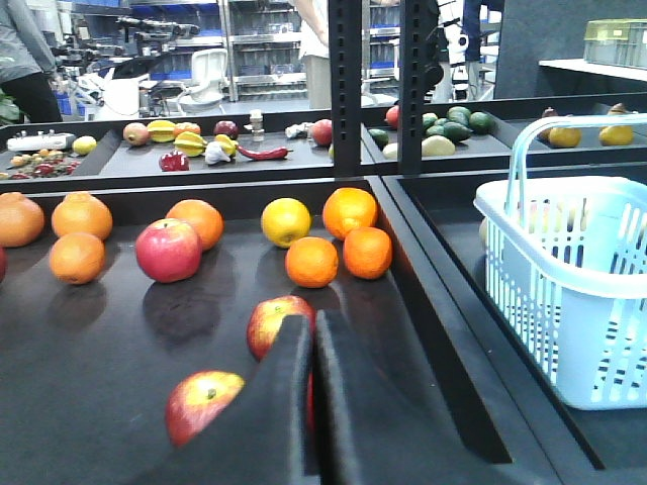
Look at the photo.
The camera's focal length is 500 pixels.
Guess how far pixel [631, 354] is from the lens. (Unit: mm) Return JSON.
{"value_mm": 437}
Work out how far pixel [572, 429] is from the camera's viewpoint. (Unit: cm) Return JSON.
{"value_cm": 38.0}
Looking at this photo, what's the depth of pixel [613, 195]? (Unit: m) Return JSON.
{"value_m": 0.634}
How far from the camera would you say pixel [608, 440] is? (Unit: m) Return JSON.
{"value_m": 0.439}
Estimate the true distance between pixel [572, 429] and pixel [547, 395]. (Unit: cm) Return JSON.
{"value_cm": 4.2}
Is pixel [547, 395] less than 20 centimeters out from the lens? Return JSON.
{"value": false}
